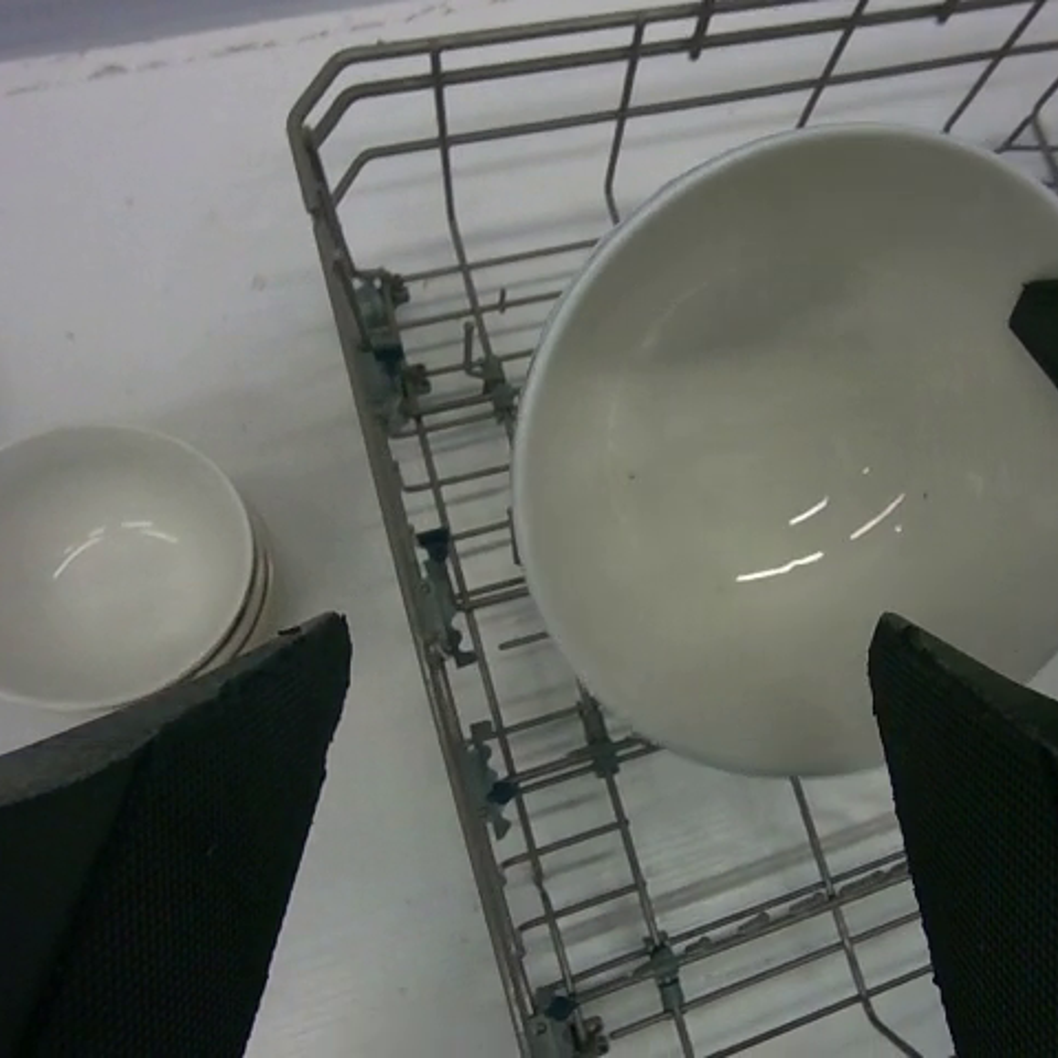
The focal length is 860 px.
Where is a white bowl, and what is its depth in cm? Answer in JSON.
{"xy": [792, 430], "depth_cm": 19.2}
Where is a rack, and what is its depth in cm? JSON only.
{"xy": [679, 909], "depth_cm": 43.3}
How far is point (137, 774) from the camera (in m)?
0.089
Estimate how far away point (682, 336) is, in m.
0.175
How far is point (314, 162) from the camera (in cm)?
33.1
